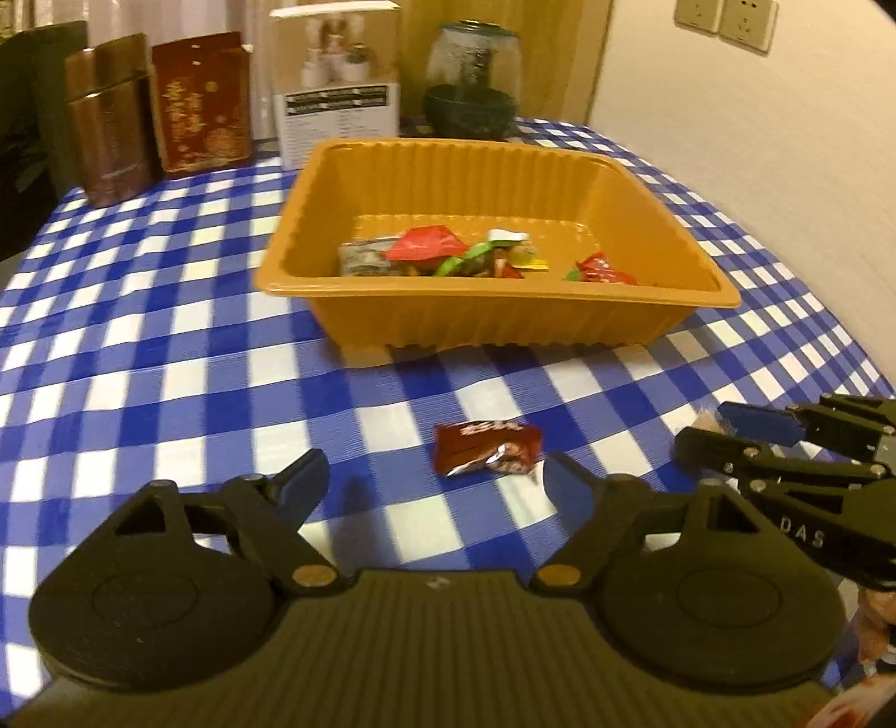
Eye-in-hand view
Q1. What's the real length of the red-wrapped candy, longest dimension? Reply in plain English.
A1. close to 5.5 cm

Q2. Which one's further back, the orange tray or the red box? Reply in plain English.
A2. The farther one is the red box.

Q3. Camera-wise, the white carton or the red-wrapped candy, which is closer? Reply in plain English.
A3. The red-wrapped candy is nearer the lens.

